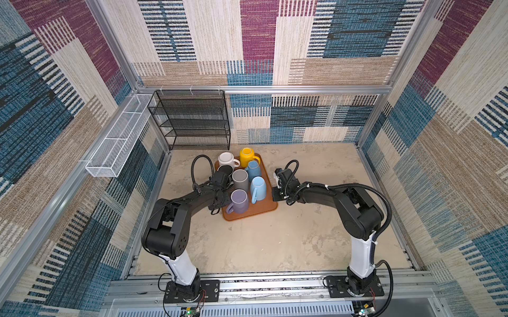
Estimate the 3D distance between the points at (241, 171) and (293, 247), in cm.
40.5
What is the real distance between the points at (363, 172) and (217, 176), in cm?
80.5
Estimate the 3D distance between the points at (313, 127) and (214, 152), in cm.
60.9
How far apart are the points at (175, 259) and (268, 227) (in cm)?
48.7
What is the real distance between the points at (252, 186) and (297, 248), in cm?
33.4
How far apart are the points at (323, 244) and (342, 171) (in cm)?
43.6
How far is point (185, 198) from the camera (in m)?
0.570
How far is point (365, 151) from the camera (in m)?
1.225
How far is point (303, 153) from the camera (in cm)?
120.3
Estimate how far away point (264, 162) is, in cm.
115.5
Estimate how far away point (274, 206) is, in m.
0.973
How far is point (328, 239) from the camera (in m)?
0.873
